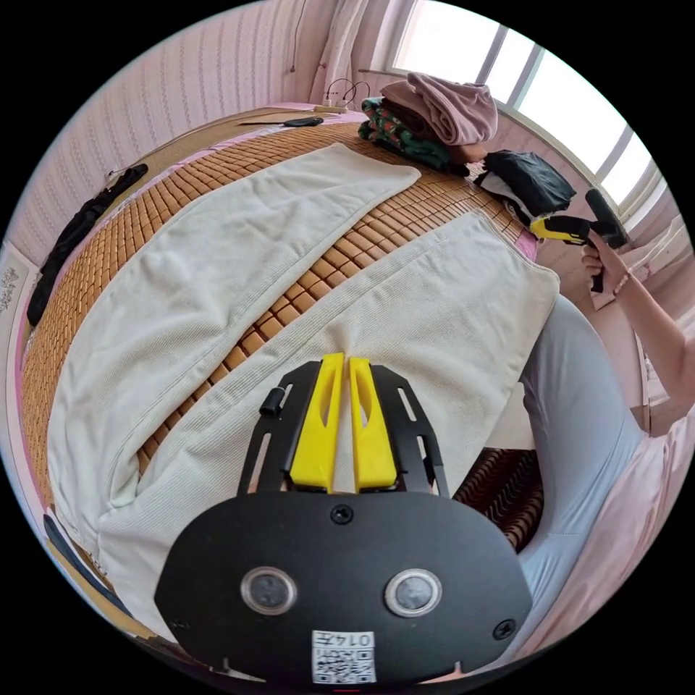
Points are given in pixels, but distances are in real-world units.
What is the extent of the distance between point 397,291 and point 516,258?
14.34 inches

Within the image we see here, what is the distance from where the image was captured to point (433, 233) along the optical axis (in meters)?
0.320

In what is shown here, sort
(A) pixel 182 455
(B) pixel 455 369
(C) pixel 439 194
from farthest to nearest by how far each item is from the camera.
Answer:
(C) pixel 439 194 > (B) pixel 455 369 > (A) pixel 182 455

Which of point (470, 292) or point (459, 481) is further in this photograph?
point (470, 292)

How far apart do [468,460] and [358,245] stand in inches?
13.36

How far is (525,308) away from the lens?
1.002ft

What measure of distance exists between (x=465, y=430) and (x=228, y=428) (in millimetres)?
272

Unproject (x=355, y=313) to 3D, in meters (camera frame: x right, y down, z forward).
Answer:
(0.005, -0.049, 0.240)

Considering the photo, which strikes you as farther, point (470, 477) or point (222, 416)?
point (470, 477)

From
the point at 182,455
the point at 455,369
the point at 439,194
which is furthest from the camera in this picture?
the point at 439,194

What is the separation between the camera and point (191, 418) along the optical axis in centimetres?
17.1

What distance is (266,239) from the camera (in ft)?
0.855

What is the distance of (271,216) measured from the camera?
0.278 metres

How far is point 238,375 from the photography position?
200mm

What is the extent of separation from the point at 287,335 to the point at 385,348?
0.113 metres

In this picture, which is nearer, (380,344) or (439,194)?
(380,344)

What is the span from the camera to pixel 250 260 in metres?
0.247

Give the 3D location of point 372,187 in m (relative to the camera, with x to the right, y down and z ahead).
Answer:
(0.042, -0.335, 0.327)

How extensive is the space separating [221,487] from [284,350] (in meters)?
0.168

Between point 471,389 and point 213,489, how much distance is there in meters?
0.327

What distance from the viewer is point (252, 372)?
0.206 meters

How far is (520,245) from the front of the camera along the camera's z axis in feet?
1.322

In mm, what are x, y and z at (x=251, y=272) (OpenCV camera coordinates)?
(-133, -109, 239)
